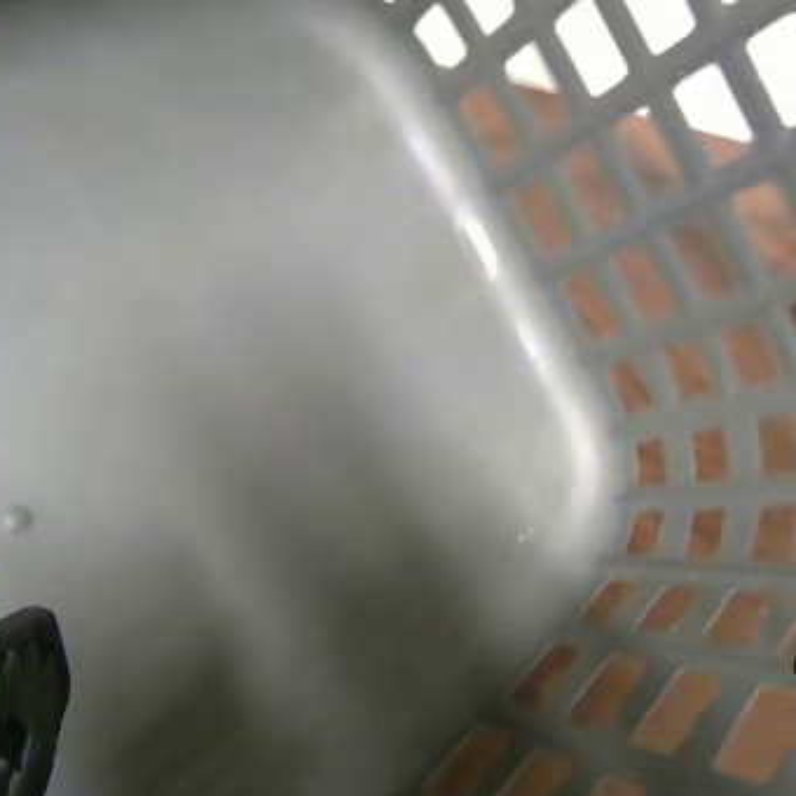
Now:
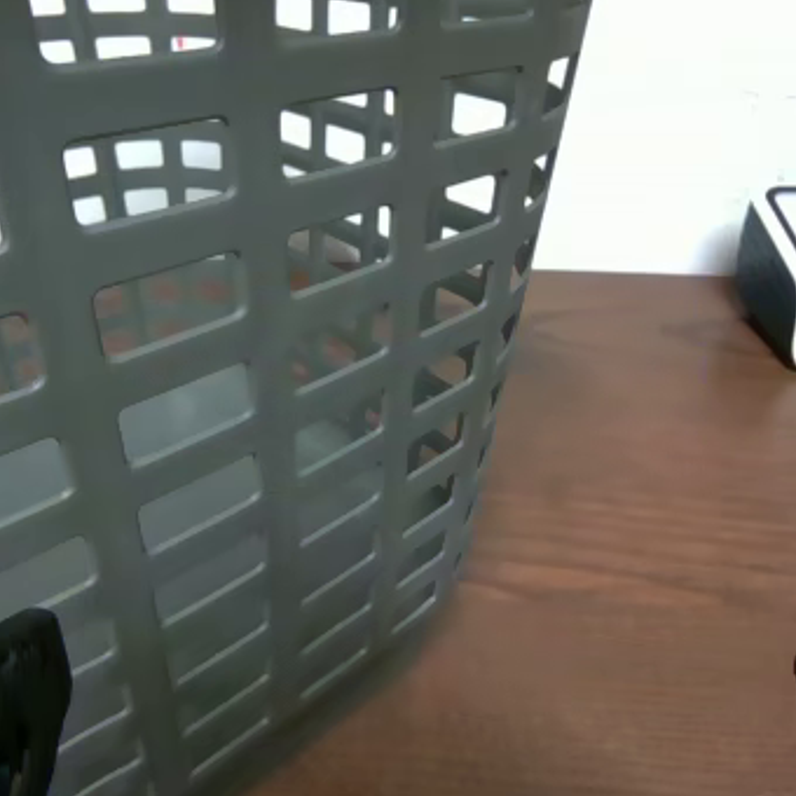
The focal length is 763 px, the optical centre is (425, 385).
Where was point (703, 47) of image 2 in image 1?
out of view
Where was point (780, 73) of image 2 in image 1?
out of view
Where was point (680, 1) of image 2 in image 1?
out of view
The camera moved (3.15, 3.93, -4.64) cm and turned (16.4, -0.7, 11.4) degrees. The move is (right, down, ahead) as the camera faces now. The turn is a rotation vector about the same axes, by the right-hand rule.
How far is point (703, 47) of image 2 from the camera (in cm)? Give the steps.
Match in image 1: out of view, so can't triangulate
Estimated depth ~ 51.9 cm
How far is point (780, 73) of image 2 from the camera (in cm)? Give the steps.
Match in image 1: out of view, so can't triangulate
Estimated depth ~ 52.5 cm
